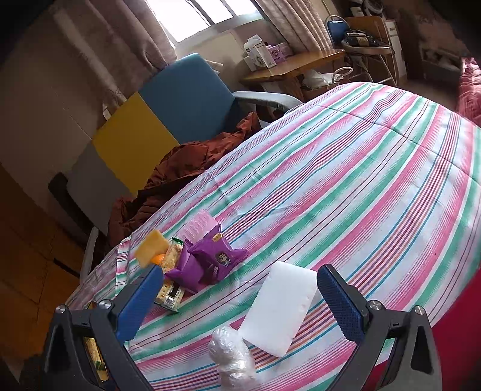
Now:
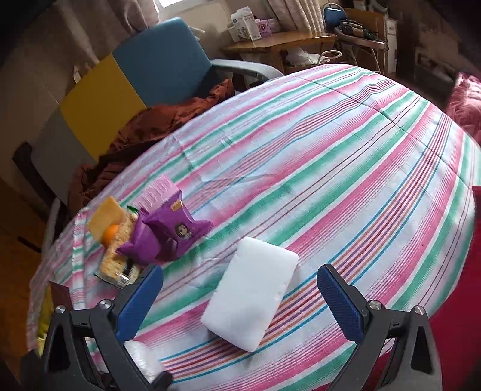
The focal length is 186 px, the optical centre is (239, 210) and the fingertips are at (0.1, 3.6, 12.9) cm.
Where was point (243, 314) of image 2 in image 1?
[272, 325]
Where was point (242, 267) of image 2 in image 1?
[272, 286]
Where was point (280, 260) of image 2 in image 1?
[304, 279]
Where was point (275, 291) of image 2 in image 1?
[299, 303]
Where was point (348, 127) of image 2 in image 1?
[363, 151]
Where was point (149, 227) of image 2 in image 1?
[193, 256]
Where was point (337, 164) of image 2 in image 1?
[354, 189]
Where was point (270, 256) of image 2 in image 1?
[296, 276]
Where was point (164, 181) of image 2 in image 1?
[204, 216]
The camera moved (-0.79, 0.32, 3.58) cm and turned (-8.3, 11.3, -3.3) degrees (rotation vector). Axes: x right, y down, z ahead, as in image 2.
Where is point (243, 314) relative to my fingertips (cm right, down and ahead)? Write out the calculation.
Same point in image 1: (272, 325)
Lens distortion: too large to triangulate
Depth by eye ≈ 13.9 cm
Right of the camera ≈ 0.3 cm
Down from the camera ≈ 8.7 cm
From the fingertips = (right, down, depth) - fingertips = (0.3, 8.7, 13.9) - (0.1, 3.6, 12.9) = (0.2, 5.1, 1.0) cm
Is that point where the fingertips would close? no
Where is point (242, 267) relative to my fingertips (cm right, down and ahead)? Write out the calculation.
Same point in image 1: (272, 286)
Lens distortion: too large to triangulate
Depth by eye ≈ 16.2 cm
Right of the camera = (x - centre x) × depth / focal length = (242 - 239) × 16.2 / 186 = 0.3 cm
Down from the camera = (y - centre y) × depth / focal length = (267 - 210) × 16.2 / 186 = 5.0 cm
From the fingertips = (right, down, depth) - fingertips = (0.3, 5.0, 16.2) - (0.1, 3.6, 12.9) = (0.2, 1.4, 3.3) cm
Is that point where the fingertips would close? no
